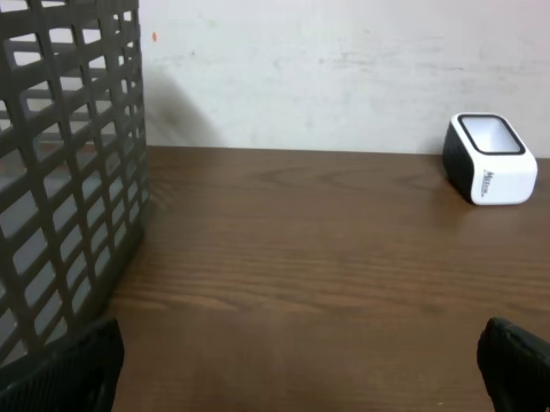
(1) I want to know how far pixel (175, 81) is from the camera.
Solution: About 0.564 metres from the camera.
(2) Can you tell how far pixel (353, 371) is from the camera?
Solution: Pixel (353, 371) sits about 0.269 metres away.
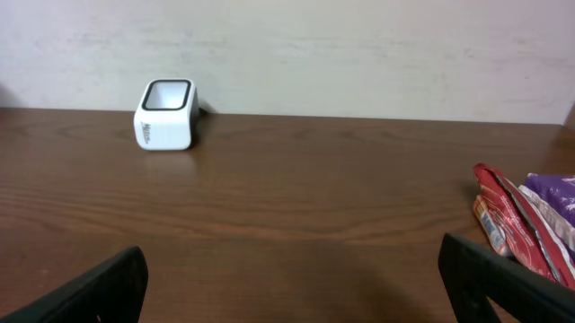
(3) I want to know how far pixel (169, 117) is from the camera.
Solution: About 0.452 metres from the camera.
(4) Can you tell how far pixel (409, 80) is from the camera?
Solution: Pixel (409, 80) sits about 0.561 metres away.
